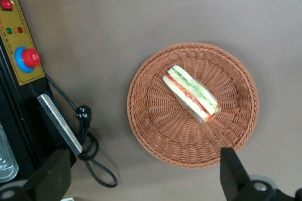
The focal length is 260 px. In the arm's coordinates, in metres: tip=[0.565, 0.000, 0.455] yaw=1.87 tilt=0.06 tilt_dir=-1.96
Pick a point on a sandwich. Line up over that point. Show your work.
Sandwich: at (192, 95)
Where the gripper would land: (181, 63)
Error right in the picture ~ 0.025 m
Error up in the picture ~ -0.056 m
Picture right, in the arm's axes = (cos(yaw), sin(yaw)) = (cos(1.87), sin(1.87)) = (-0.295, 0.956)
Picture up, in the arm's axes = (-sin(yaw), cos(yaw)) = (-0.956, -0.295)
Move = error right * picture right + error up * picture up = 0.025 * (-0.295, 0.956) + (-0.056) * (-0.956, -0.295) = (0.046, 0.040) m
New position = tip + move = (0.565, 0.000) + (0.046, 0.040) = (0.611, 0.040) m
Distance to move = sqrt(0.046**2 + 0.040**2) = 0.061 m
Lined up before the move (within 0.02 m)? 0.061 >= 0.02, so no
